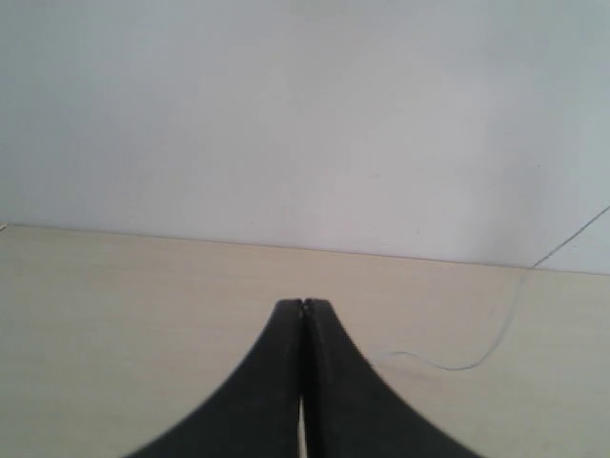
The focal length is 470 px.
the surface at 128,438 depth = 36.1 cm
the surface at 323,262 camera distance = 67.1 cm
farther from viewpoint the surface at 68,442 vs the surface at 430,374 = The surface at 430,374
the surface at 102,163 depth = 64.1 cm
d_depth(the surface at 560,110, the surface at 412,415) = 54.9 cm
